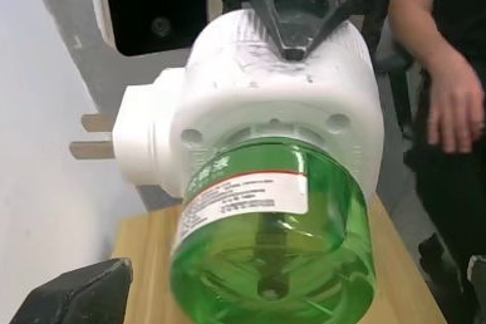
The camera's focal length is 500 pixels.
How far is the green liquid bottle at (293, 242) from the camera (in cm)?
10.1
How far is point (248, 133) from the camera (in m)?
0.111
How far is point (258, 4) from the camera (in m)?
0.117
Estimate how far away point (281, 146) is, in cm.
10.5
